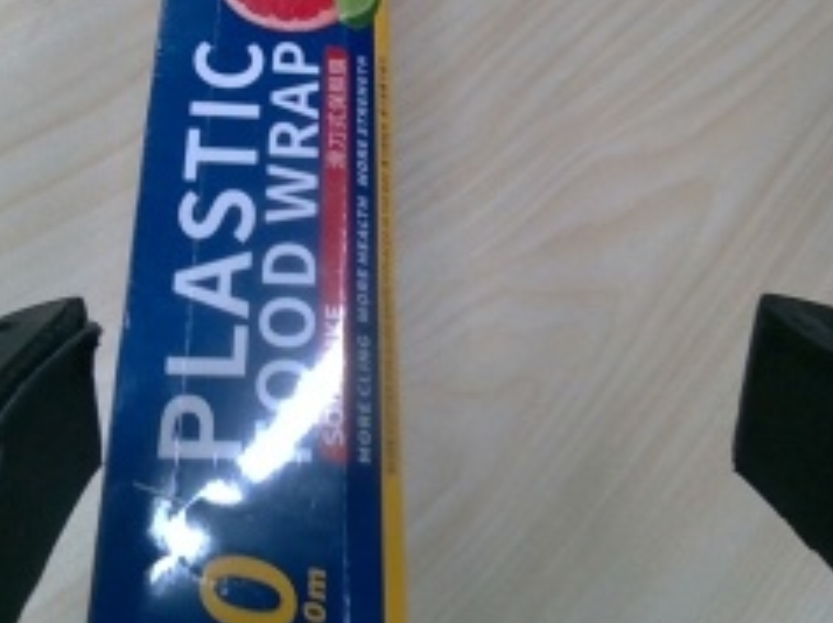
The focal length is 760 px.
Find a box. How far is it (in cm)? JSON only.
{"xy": [250, 579], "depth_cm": 11.7}
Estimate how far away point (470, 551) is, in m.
0.182
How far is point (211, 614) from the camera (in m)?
0.115
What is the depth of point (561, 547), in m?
0.187
